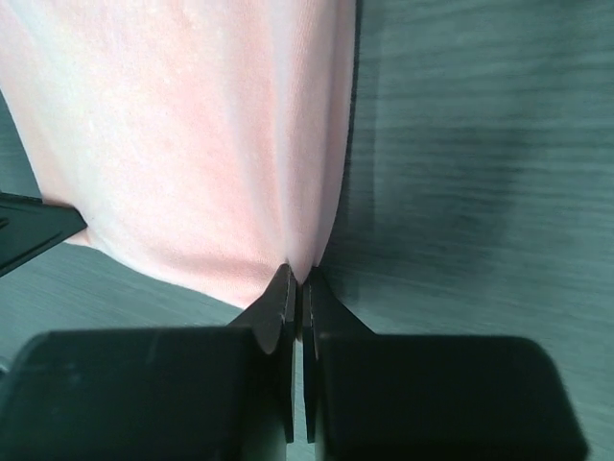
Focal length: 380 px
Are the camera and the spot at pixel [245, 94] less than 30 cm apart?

yes

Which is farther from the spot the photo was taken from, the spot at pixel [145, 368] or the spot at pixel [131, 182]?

spot at pixel [131, 182]

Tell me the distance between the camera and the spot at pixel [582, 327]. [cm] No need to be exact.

11

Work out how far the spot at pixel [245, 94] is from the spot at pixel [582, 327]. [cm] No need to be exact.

13

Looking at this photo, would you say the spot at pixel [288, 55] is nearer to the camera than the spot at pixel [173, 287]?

yes

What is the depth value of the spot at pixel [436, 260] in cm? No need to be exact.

13

